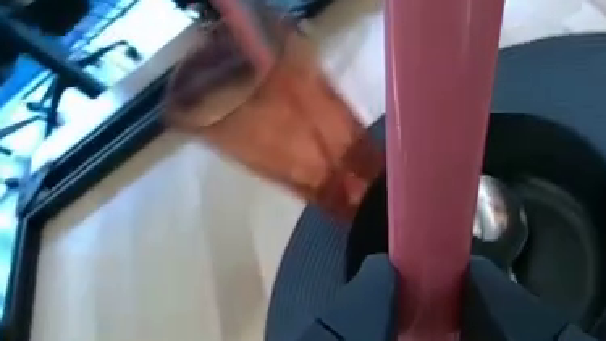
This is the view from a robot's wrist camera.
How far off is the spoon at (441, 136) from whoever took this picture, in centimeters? Around 7.6 cm.
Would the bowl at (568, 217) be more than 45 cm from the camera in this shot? No.
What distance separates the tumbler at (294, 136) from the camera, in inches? Roughly 12.0 in.
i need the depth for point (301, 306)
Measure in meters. I'd estimate 0.389 m.
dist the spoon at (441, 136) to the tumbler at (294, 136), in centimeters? My estimate is 23.1 cm.
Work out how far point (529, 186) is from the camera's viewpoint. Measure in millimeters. Roughly 308 mm from the viewpoint.
